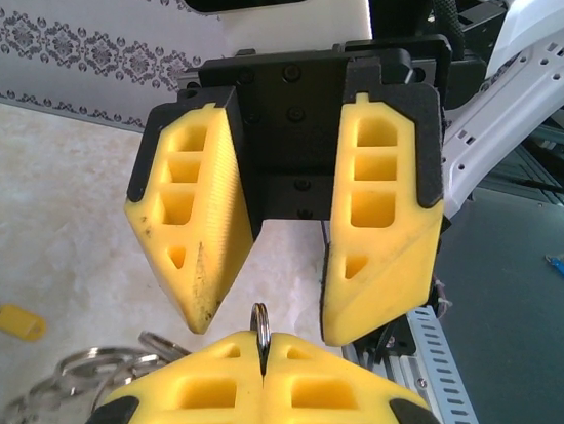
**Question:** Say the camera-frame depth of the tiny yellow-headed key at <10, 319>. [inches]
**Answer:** About 13.5 inches from the camera.

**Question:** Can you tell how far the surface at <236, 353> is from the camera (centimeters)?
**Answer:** It's about 8.2 centimeters away.

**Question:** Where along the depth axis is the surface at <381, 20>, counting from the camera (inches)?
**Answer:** It's roughly 8.1 inches from the lens.

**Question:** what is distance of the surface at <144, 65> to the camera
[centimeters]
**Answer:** Close to 63.5 centimeters.

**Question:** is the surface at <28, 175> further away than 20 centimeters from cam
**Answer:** yes

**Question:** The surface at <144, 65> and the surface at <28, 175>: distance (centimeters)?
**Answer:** Roughly 26.1 centimeters in a straight line.

